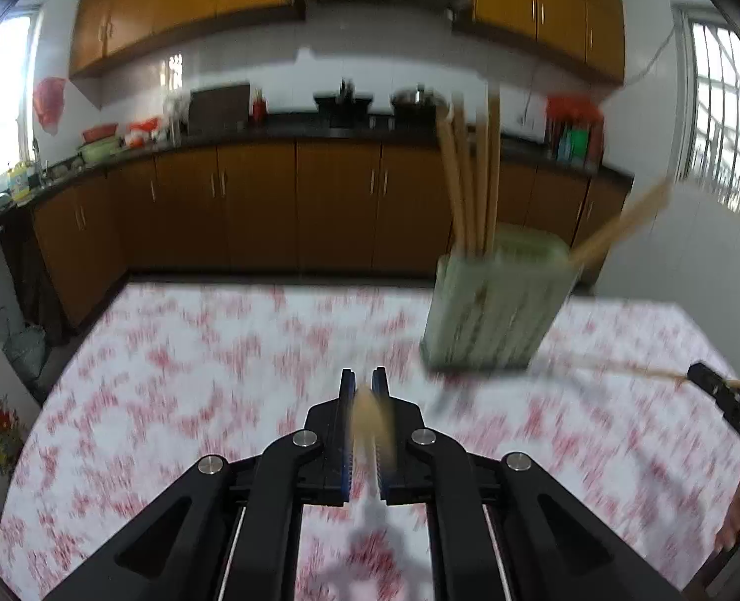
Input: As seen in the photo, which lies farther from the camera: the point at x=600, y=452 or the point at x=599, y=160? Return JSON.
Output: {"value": "point at x=599, y=160"}
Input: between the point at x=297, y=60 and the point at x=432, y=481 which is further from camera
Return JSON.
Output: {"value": "point at x=297, y=60"}
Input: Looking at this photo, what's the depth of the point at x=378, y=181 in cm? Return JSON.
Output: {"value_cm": 132}
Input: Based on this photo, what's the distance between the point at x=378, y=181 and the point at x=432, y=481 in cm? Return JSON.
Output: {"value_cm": 139}
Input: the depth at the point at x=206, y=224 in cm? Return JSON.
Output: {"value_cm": 137}
